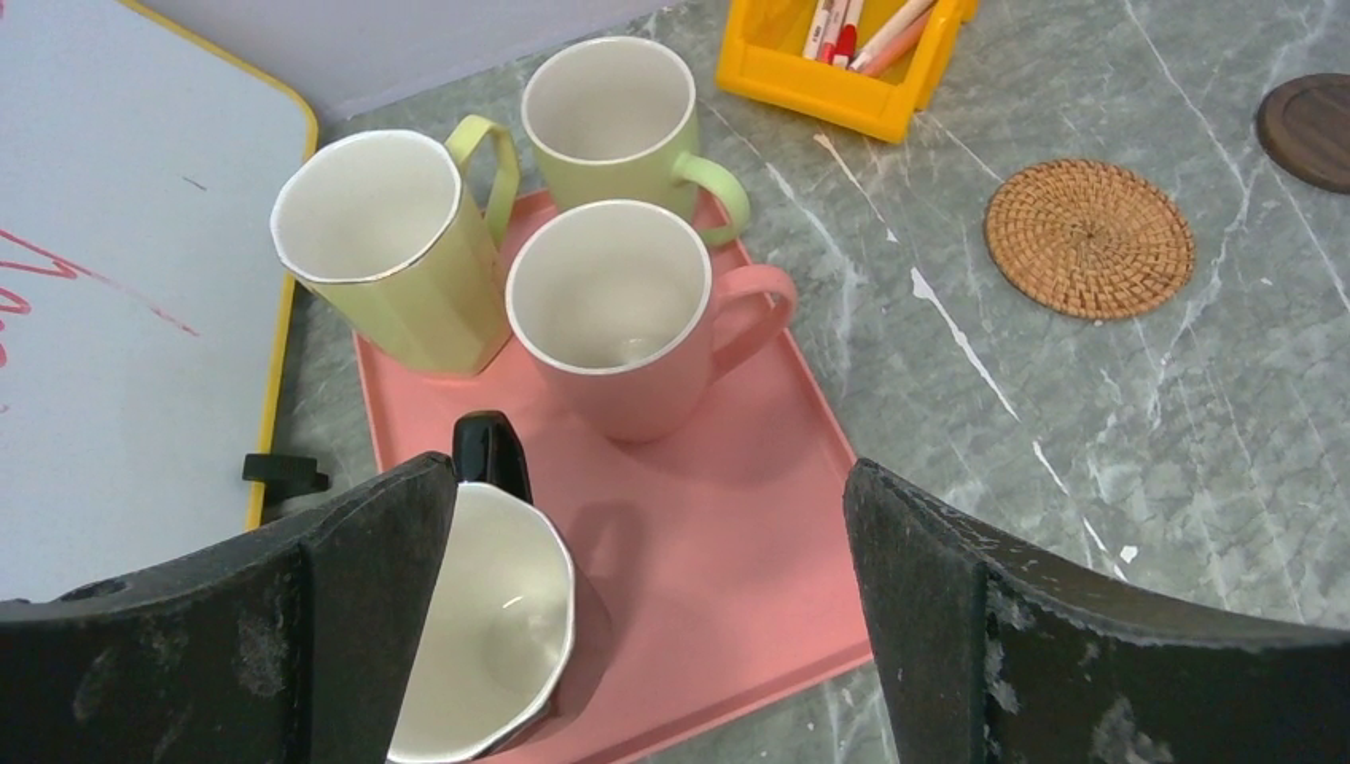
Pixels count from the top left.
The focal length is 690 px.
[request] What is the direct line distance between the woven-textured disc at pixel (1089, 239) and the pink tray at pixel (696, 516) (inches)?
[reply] around 10 inches
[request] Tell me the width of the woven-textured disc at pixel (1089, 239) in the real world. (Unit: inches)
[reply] around 4 inches
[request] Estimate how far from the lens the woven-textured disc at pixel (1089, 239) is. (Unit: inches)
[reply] around 15 inches
